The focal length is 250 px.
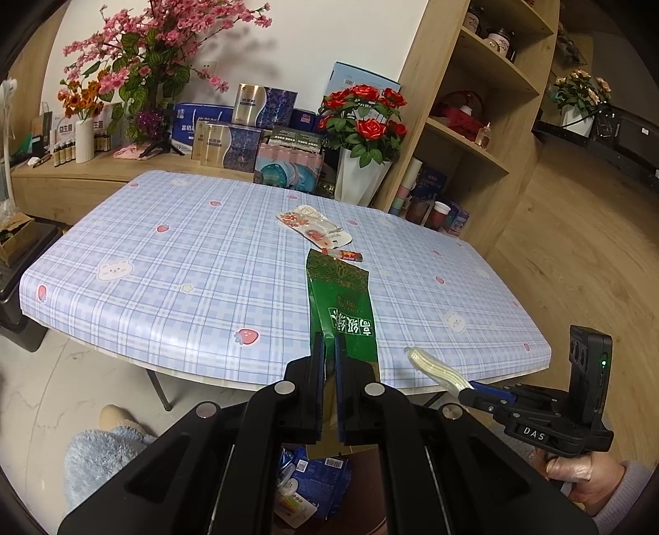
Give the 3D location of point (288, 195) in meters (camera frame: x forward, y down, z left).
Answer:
(0.687, -0.222, 0.112)

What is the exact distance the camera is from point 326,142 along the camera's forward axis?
80.6cm

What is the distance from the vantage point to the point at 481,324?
0.477 meters

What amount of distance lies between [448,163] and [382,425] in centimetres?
124.3

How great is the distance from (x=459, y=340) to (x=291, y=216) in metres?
0.450

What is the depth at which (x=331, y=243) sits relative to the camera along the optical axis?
532mm

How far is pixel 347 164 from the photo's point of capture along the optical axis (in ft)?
2.430

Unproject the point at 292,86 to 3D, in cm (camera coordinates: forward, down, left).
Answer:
(81.9, -76.4, 14.3)

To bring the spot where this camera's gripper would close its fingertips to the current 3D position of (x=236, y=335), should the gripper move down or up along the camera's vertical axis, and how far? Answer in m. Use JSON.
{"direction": "down", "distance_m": 0.041}

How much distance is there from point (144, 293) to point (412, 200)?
89.2 centimetres

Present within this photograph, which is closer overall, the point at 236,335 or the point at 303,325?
the point at 236,335

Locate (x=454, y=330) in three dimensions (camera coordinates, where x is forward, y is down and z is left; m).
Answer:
(0.432, 0.108, -0.241)

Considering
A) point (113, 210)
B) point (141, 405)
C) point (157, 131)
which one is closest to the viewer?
point (113, 210)

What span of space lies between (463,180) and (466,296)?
0.706 meters

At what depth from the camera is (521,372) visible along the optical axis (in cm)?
41.8

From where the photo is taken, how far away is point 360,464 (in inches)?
15.92

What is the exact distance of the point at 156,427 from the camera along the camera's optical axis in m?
0.487

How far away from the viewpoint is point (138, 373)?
582mm

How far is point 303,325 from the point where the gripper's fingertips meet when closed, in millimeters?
216

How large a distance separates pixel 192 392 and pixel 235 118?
3.036ft

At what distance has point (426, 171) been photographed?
993 mm

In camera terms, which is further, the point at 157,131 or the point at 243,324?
the point at 157,131

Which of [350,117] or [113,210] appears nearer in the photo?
[113,210]

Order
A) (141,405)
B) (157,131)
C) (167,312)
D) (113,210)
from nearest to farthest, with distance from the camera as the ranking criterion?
(167,312) → (113,210) → (141,405) → (157,131)

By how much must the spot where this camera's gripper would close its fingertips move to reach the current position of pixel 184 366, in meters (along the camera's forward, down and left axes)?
(0.120, 0.075, 0.169)

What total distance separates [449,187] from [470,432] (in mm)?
1254

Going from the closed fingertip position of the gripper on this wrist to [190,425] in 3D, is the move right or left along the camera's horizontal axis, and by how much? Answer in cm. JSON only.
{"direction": "left", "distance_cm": 3.7}
